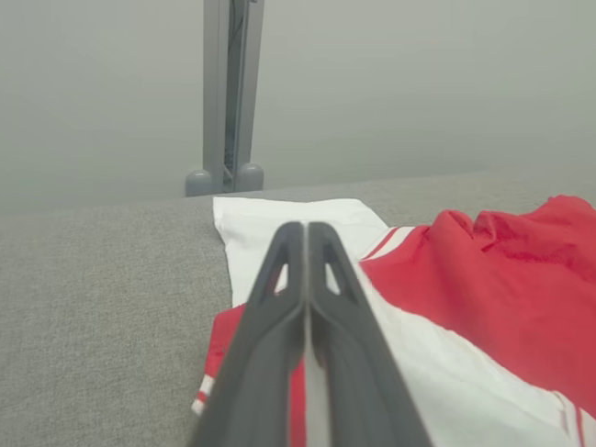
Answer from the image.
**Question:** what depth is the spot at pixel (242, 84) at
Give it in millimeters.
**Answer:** 593 millimeters or so.

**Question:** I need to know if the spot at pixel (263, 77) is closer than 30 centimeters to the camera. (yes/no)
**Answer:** No

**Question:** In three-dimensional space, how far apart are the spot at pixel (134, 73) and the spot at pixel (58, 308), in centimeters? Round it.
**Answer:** 37 centimeters or so.

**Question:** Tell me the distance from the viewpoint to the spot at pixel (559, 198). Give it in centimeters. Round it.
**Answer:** Close to 37 centimeters.

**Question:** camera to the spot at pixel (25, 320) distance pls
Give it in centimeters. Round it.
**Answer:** Maybe 23 centimeters.

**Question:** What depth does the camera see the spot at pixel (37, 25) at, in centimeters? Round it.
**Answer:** Maybe 47 centimeters.

